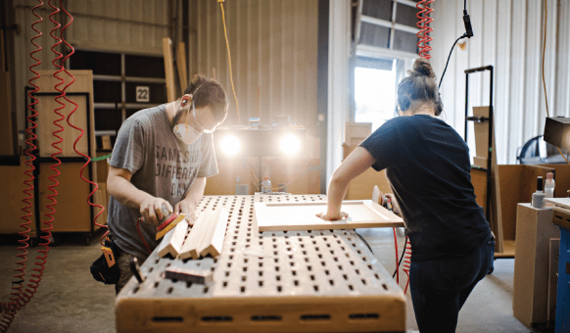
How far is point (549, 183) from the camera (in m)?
2.635
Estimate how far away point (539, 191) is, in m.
2.086
